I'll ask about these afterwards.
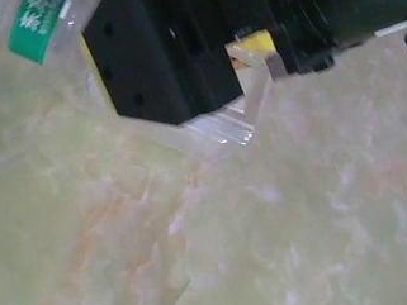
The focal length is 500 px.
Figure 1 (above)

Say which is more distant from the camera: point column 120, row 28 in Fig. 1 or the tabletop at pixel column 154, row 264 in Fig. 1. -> the tabletop at pixel column 154, row 264 in Fig. 1
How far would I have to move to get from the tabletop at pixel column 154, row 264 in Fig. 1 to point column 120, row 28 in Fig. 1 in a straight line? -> about 0.139 metres
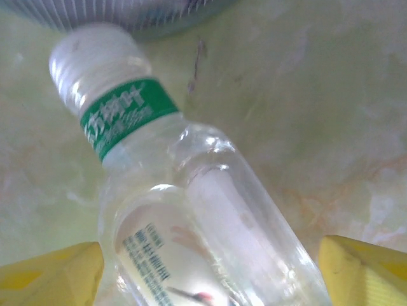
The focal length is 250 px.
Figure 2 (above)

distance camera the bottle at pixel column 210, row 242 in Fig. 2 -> about 0.085 metres
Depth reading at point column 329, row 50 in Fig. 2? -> about 0.117 metres
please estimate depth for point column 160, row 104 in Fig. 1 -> about 0.181 metres
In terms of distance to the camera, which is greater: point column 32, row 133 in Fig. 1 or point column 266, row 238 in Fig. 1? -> point column 266, row 238 in Fig. 1
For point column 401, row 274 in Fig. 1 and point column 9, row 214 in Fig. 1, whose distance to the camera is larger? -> point column 401, row 274 in Fig. 1
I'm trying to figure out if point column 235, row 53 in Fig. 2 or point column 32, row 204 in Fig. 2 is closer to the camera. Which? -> point column 235, row 53 in Fig. 2
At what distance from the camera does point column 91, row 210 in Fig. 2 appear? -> about 0.152 metres
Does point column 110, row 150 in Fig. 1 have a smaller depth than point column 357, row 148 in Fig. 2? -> no
